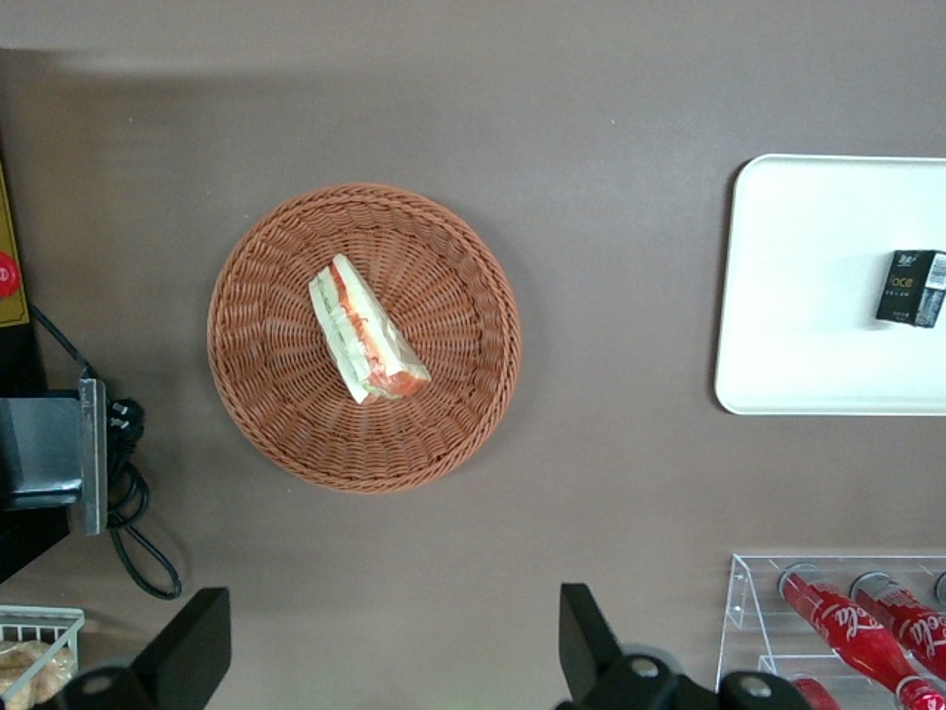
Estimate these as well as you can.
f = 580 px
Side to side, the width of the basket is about 0.293 meters.
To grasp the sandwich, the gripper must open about 0.059 meters.
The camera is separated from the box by 0.557 meters.
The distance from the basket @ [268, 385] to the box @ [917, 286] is 0.649 meters.
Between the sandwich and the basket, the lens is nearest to the sandwich.
